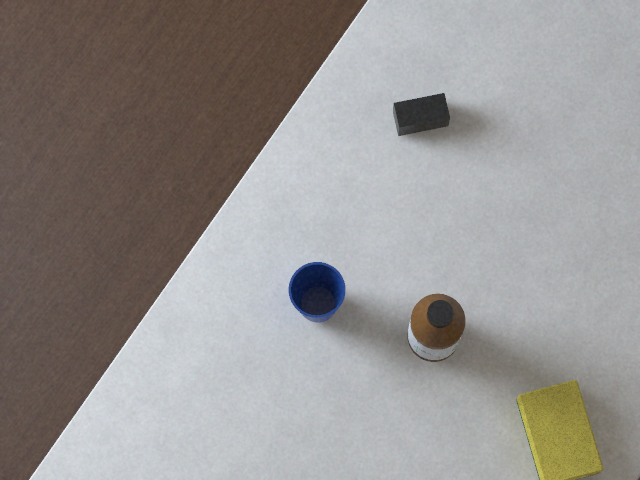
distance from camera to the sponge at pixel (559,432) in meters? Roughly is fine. 2.0 m
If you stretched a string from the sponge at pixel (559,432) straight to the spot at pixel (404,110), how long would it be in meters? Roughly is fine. 0.4 m
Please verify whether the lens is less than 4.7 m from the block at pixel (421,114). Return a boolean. true
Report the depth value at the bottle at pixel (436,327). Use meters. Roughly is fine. 1.9 m
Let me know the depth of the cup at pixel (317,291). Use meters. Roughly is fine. 2.0 m
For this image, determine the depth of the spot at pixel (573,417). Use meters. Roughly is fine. 2.0 m
